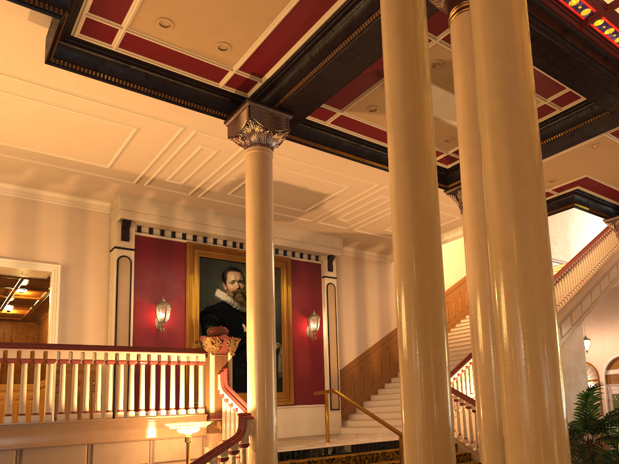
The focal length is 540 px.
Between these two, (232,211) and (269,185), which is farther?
(232,211)

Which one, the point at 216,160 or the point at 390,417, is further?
the point at 390,417

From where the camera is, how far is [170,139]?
8886mm

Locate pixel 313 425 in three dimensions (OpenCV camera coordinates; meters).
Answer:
(0.12, 4.43, 12.00)

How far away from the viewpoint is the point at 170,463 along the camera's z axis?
6.68m

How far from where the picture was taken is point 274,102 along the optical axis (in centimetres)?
738

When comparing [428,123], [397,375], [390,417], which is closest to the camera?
[428,123]

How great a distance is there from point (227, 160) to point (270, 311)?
150 inches

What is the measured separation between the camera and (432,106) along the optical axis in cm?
416

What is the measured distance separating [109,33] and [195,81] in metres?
1.10

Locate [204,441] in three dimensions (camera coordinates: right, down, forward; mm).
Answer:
(-1387, 2780, 6997)

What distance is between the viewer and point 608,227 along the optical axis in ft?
49.8

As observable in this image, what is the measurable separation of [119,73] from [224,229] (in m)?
5.28

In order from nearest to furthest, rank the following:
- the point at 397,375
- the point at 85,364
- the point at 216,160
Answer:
the point at 85,364 < the point at 216,160 < the point at 397,375

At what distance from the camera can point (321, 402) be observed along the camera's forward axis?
40.5 feet

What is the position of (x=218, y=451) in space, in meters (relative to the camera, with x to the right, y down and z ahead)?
(-0.99, 2.41, 5.77)

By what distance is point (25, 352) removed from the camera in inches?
244

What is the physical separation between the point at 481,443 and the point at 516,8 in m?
2.96

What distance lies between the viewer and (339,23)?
6.27m

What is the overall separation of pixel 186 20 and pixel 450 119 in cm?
391

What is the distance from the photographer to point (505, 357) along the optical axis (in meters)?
2.89

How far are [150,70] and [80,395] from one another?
6.00 metres

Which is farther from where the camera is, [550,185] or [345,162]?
[550,185]
